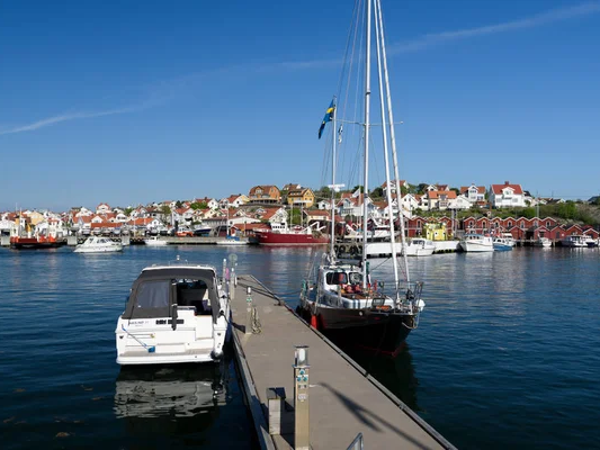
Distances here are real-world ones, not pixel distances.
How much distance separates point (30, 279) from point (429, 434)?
43.0 metres

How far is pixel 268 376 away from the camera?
44.0 feet

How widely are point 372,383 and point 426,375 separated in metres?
5.54

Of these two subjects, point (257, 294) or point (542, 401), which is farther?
point (257, 294)

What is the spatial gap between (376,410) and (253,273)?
42379 mm

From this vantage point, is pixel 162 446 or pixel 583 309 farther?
pixel 583 309

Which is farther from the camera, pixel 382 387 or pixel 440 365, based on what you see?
pixel 440 365

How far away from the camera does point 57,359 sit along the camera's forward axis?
18556 mm

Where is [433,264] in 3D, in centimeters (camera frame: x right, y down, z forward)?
(1670, 499, 6589)

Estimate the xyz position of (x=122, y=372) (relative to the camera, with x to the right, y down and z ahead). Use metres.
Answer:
(-5.53, 4.61, 16.73)

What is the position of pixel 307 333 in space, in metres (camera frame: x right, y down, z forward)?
(0.28, 3.76, 18.42)

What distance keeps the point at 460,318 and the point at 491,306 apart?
533cm

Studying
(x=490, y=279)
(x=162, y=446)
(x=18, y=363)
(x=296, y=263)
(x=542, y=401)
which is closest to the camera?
(x=162, y=446)

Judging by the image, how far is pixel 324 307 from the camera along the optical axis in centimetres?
2028

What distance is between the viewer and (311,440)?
922 cm

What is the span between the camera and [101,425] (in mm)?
12619

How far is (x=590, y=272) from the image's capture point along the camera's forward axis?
5323 centimetres

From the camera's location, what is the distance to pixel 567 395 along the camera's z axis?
1512 centimetres

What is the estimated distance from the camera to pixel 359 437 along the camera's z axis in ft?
19.0

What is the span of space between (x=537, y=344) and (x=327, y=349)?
34.3ft

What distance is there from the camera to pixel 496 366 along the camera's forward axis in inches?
715

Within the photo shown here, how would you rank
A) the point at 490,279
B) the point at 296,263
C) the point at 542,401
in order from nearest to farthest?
the point at 542,401
the point at 490,279
the point at 296,263

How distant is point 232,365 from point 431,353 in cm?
749
